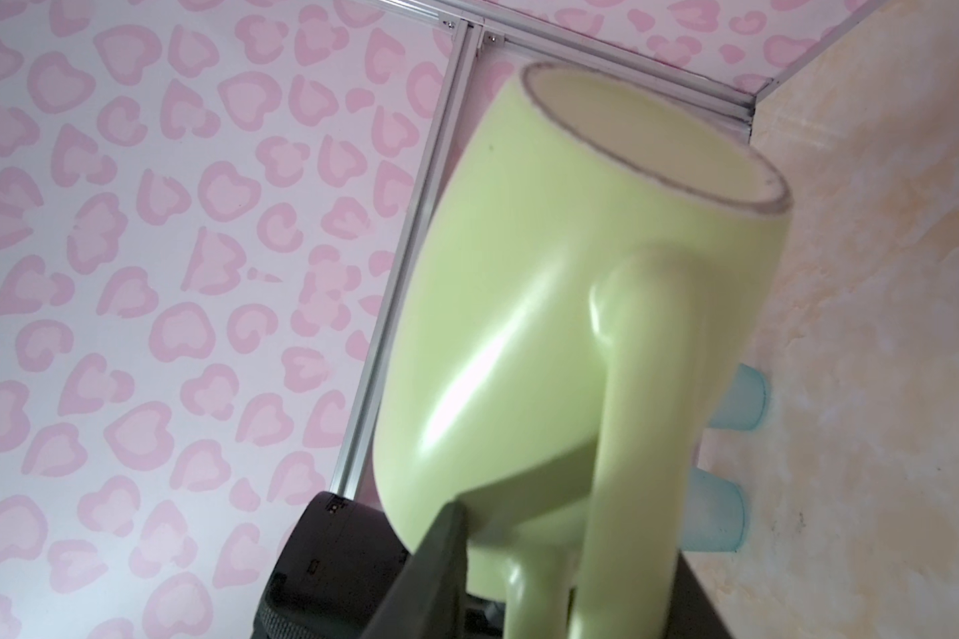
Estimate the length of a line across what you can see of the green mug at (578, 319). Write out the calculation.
Physical span: about 11.0 cm
Opposite edges: (493, 598), (648, 94)
Span in the image = sqrt((648 - 493)^2 + (598 - 94)^2) = 527 px
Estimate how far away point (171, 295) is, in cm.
53.7
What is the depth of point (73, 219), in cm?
53.0
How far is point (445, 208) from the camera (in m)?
0.090
